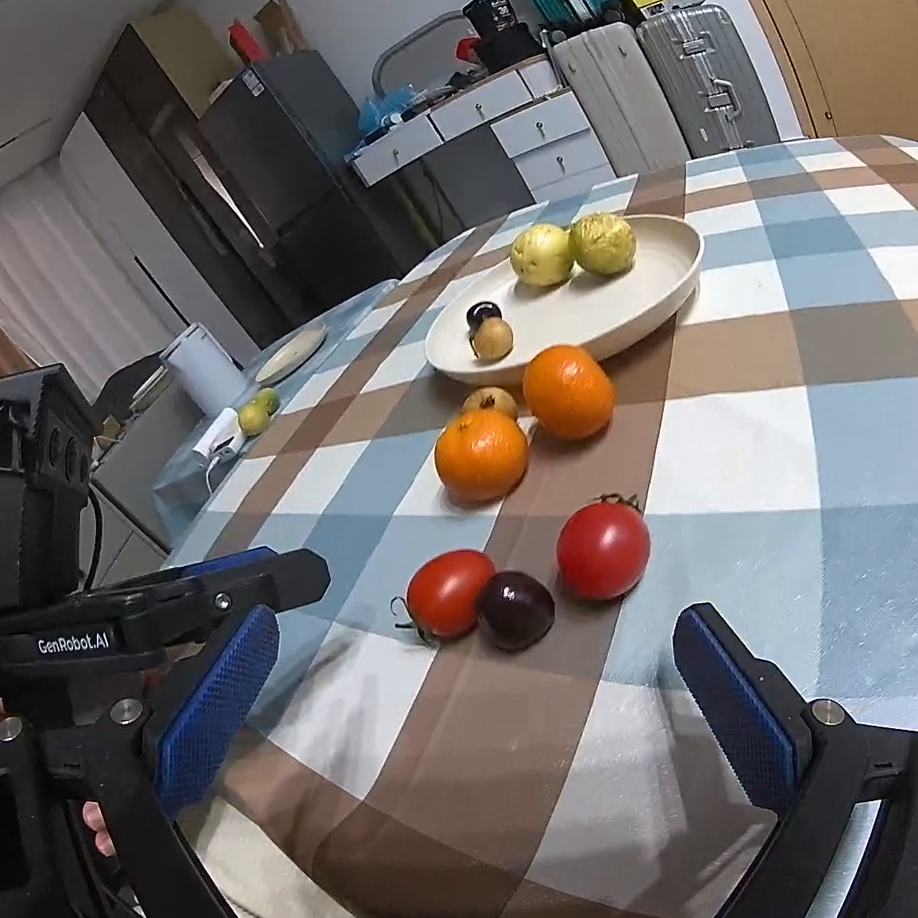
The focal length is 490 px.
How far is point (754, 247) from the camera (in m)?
0.266
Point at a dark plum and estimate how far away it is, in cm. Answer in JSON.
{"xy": [516, 610], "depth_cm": 15.1}
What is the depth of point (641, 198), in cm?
43.9
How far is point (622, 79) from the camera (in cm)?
123.2
